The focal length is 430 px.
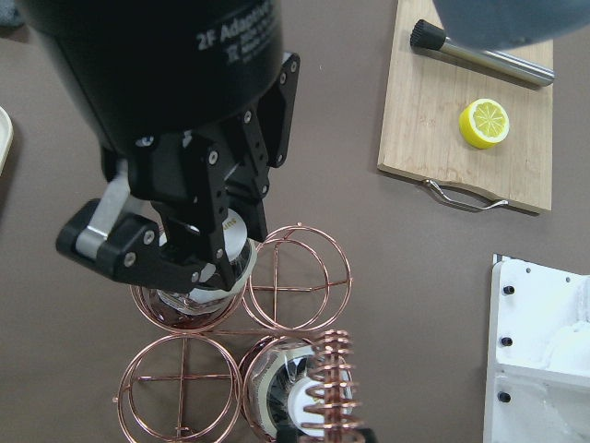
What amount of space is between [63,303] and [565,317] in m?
0.562

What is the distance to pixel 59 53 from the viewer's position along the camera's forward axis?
132 mm

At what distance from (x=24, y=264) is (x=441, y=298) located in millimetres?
436

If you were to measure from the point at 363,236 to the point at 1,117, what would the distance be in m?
0.389

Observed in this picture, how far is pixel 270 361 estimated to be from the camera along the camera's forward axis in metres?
0.337

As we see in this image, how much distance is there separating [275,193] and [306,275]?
97 mm

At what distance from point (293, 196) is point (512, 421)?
1.143 ft

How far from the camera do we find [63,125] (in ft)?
1.422

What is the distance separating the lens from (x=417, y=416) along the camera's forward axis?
0.461 metres

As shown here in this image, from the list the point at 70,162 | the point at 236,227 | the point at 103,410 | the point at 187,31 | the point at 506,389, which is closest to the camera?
the point at 187,31

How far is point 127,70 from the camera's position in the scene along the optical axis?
13.3cm

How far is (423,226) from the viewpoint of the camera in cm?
51.3

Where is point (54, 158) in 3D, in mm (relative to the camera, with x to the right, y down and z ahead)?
(-239, -65, 425)

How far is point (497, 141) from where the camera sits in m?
0.523

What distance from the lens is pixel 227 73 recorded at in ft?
0.466

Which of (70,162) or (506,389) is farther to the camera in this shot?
(506,389)

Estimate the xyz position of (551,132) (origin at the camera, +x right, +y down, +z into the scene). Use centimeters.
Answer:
(34.6, -12.4, 57.8)

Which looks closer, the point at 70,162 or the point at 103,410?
the point at 103,410

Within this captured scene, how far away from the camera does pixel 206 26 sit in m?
0.128

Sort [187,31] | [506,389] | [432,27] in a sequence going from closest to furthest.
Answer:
[187,31] < [506,389] < [432,27]

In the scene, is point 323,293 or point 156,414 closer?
point 156,414

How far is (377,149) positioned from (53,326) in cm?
39.1

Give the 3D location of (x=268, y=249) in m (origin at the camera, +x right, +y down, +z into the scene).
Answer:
(-0.029, 0.027, 0.459)
